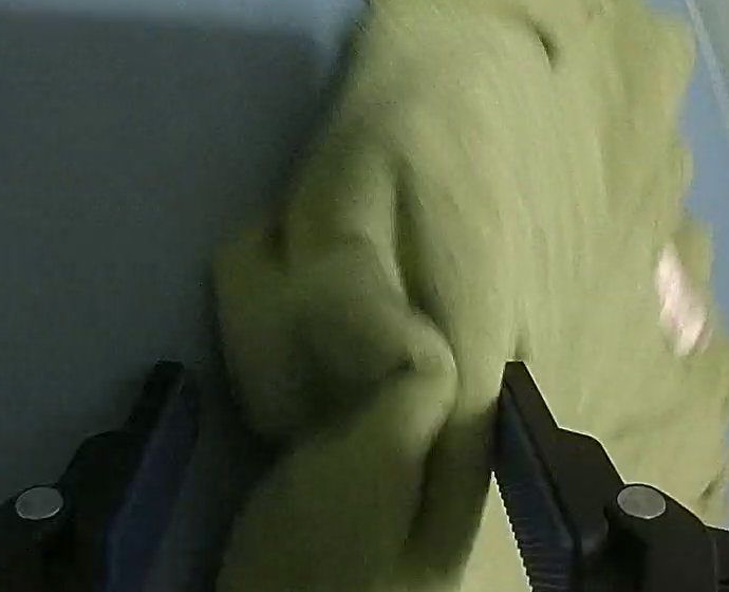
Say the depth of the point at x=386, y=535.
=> 4.4 inches
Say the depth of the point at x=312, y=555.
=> 4.5 inches
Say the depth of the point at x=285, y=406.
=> 5.1 inches
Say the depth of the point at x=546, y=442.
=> 4.0 inches
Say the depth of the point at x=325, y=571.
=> 4.5 inches
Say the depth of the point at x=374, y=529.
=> 4.4 inches
